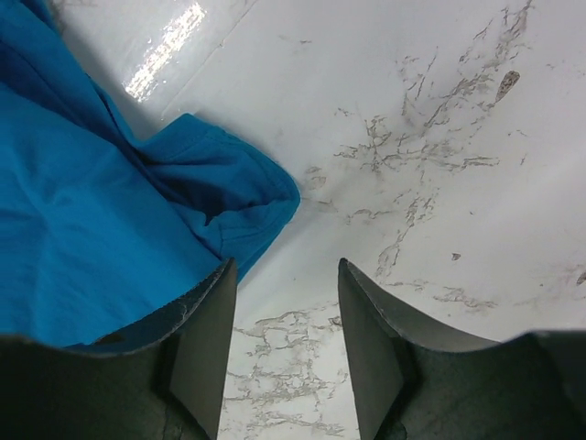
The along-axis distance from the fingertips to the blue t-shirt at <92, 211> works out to 28 millimeters.
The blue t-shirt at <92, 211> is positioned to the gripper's left.
